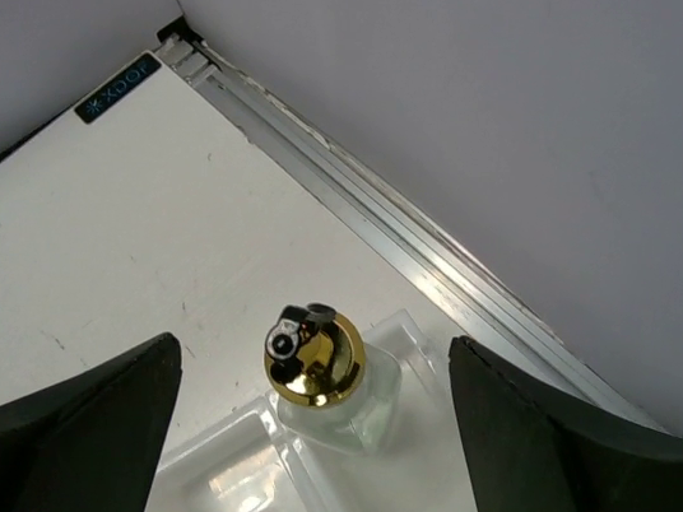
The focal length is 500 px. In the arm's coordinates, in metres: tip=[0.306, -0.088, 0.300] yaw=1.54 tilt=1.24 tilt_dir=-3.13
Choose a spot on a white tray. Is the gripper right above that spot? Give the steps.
White tray: at (260, 507)
Going straight down, the gripper lands at: (314, 347)
Offset right in the image ≈ -0.095 m
Offset up in the image ≈ -0.062 m
Image right, in the arm's axes = (cos(yaw), sin(yaw)) = (cos(1.54), sin(1.54)) = (0.031, 1.000)
Image up, in the arm's axes = (-sin(yaw), cos(yaw)) = (-1.000, 0.031)
Move = offset right × image right + offset up × image up = -0.095 × (0.031, 1.000) + (-0.062) × (-1.000, 0.031) = (0.059, -0.097) m
New position = tip + move = (0.306, -0.088) + (0.059, -0.097) = (0.365, -0.185) m
Length of the move = √(0.059² + (-0.097)²) = 0.114 m
Lined up (within 0.02 m)? 0.114 ≥ 0.02, so no
